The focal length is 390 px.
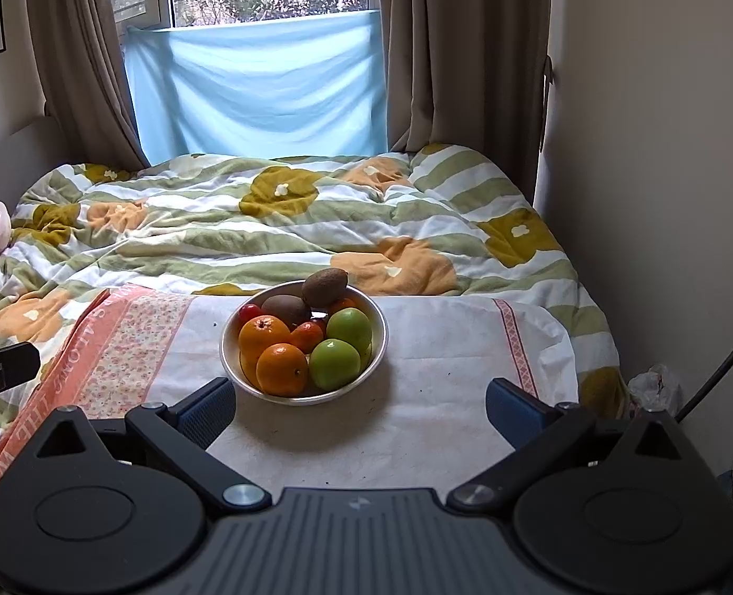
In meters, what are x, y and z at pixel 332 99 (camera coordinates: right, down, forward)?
(-0.138, -0.825, 1.482)

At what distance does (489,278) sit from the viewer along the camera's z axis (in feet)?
2.811

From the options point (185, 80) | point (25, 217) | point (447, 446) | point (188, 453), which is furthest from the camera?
point (185, 80)

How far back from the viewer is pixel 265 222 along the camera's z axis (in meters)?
1.052

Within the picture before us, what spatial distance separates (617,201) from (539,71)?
61.8cm

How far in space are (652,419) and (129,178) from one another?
181.3 cm

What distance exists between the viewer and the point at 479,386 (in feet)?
1.418

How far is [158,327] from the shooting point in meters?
0.507

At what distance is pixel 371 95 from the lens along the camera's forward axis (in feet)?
4.821

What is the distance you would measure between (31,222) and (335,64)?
1.325 m

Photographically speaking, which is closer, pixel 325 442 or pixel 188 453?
pixel 188 453

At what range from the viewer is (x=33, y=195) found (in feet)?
3.421

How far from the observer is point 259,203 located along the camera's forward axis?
110.7cm

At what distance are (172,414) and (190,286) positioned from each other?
0.876m

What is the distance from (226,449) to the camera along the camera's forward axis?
0.369 m

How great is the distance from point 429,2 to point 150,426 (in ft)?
4.459

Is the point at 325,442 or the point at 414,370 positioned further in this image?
the point at 414,370

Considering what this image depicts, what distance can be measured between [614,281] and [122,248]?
1415mm

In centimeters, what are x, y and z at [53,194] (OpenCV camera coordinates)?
(-117.5, -38.3, 108.9)

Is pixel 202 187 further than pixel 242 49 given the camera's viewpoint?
No

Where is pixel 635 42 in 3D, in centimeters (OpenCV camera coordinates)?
(70.5, -65.0, 66.6)

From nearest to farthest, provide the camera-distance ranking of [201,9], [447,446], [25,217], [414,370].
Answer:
[447,446], [414,370], [25,217], [201,9]

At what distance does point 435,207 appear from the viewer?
1.022 m
